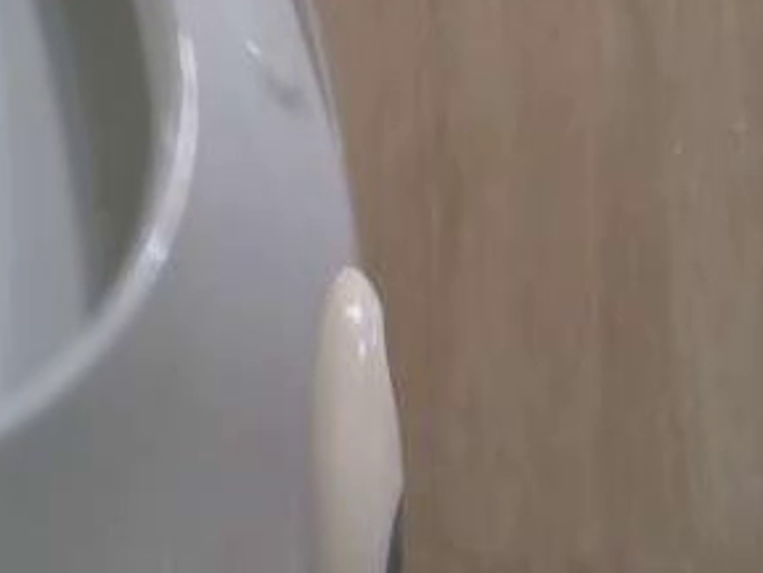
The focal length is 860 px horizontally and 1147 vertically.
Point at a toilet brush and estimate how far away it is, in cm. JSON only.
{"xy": [348, 500], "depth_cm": 17.8}
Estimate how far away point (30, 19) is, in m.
0.315
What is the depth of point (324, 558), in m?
0.178
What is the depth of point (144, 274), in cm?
23.9
